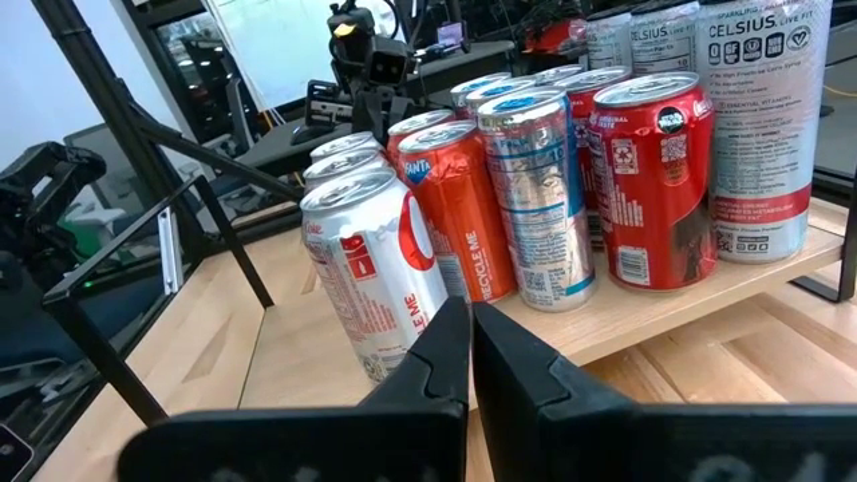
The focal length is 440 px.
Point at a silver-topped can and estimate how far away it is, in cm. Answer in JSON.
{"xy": [525, 119], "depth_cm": 23.3}
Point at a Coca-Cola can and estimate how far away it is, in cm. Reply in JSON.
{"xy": [367, 243], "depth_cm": 21.4}
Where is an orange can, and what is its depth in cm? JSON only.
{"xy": [442, 153], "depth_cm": 26.3}
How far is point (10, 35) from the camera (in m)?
2.579
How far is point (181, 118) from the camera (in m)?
3.445
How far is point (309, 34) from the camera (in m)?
3.075
